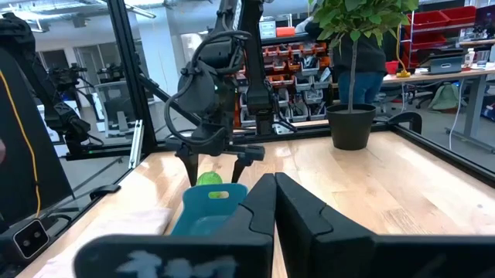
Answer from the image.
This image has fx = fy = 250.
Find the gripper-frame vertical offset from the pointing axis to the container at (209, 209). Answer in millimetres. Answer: 193 down
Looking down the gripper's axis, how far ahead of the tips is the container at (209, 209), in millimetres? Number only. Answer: 246
